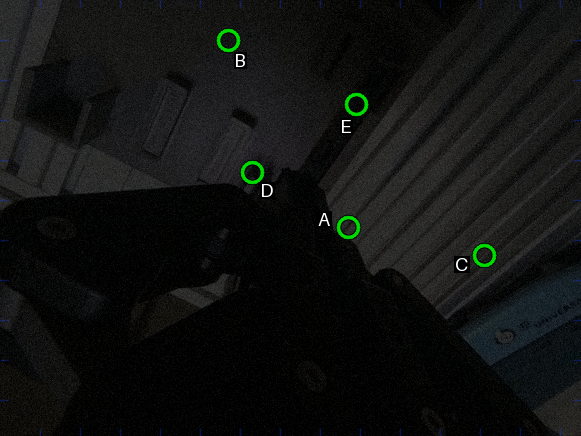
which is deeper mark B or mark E mark B
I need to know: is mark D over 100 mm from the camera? yes
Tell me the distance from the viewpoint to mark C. 315 mm
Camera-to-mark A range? 301 mm
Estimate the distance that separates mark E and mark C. 226 mm
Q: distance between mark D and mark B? 87 mm
